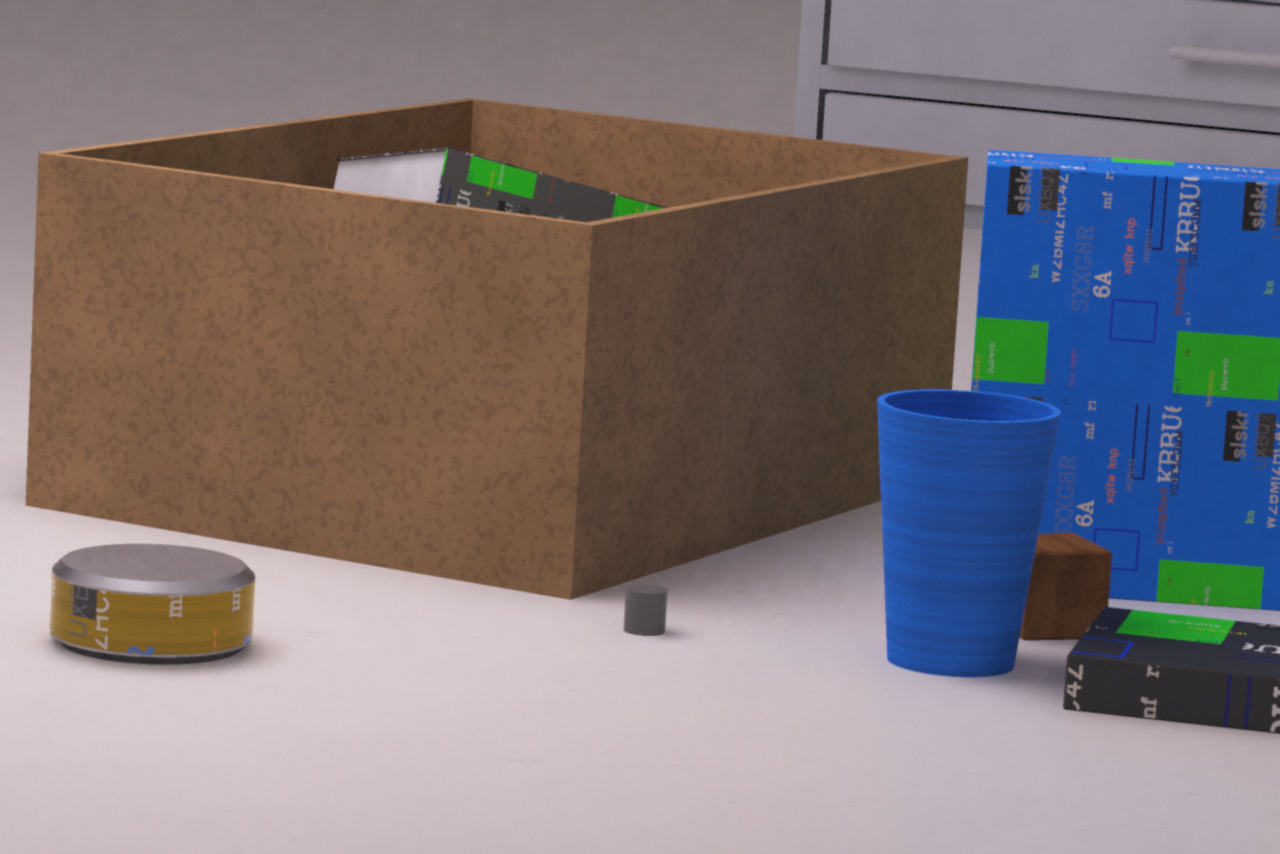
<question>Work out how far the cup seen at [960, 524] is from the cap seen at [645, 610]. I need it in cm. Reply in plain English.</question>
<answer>My estimate is 15cm.</answer>
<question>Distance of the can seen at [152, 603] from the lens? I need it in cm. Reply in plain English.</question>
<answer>Approximately 196cm.</answer>
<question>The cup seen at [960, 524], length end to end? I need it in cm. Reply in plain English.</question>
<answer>Probably 13cm.</answer>
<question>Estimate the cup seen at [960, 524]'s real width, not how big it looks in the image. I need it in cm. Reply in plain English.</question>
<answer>7cm wide.</answer>
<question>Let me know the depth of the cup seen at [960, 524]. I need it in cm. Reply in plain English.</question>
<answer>Approximately 201cm.</answer>
